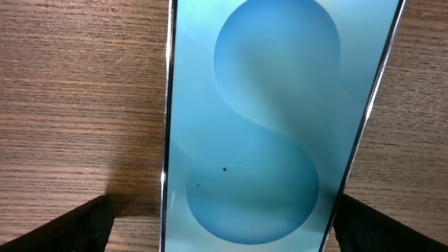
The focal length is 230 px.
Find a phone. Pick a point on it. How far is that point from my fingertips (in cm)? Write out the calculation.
Where the fingertips would meet: pixel (222, 206), depth: about 9.5 cm
Phone: pixel (276, 64), depth: about 7.5 cm
Forward = object depth - fingertip depth = 7.5 - 9.5 = -2.0 cm
Right of the fingertips: about 1.8 cm
Down from the fingertips: about -5.4 cm
Distance = sqrt(forward^2 + right^2 + down^2) = sqrt((-2.0)^2 + 1.8^2 + (-5.4)^2) = 6.0 cm
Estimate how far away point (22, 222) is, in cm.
9.8
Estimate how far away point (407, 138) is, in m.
0.09
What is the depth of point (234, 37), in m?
0.07
